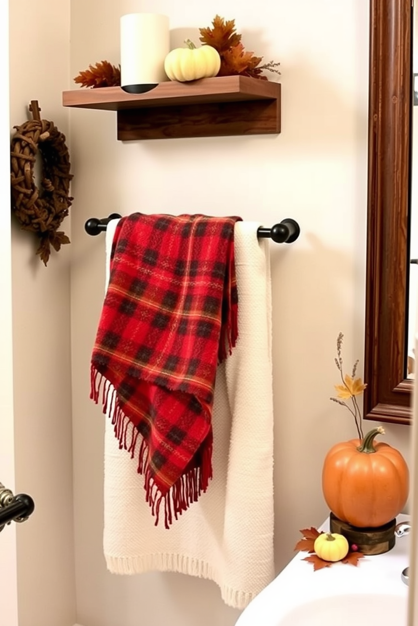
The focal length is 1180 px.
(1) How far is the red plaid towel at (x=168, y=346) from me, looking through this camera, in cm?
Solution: 213
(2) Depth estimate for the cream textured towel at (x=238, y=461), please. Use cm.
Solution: 214
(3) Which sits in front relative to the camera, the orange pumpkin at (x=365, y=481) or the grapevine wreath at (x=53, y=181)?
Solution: orange pumpkin
